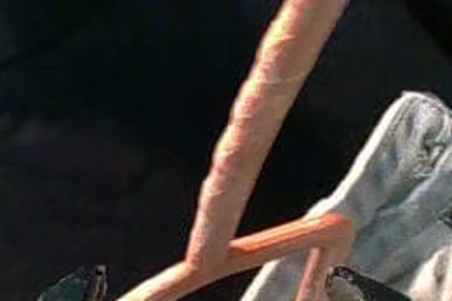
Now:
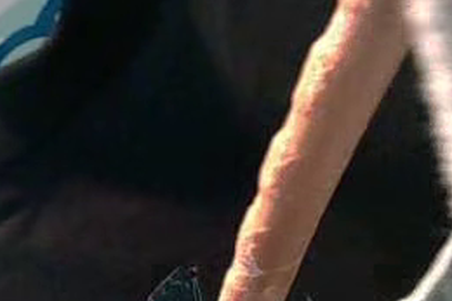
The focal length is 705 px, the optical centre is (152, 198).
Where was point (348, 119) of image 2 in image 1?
moved
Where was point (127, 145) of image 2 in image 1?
[124, 61]
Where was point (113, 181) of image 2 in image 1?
[105, 94]
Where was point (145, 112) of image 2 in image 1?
[146, 31]
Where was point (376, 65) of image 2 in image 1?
moved
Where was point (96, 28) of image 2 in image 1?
out of view
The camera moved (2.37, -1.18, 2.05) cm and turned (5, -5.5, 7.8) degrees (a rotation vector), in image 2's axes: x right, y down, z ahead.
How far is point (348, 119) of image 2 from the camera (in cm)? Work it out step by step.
Match in image 1: it moved, so can't triangulate
Depth by eye: about 6.6 cm
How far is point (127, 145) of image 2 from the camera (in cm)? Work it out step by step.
Match in image 1: (124, 61)
Lens distortion: small
Without the rotation = (124, 61) rotated by (-5, 5.5, -7.8) degrees = (178, 124)
Disparity in x = 178 - 127 = 51 px
Pixels from centre = 178 - 152 = 26 px
Depth = (focal length * move right - pixels from centre * move ahead) / disparity = (705 * 2.37 - 26 * 2.05) / 51 = (1670.85 - 53.3) / 51 = 1617.55 / 51 = 31.7 cm
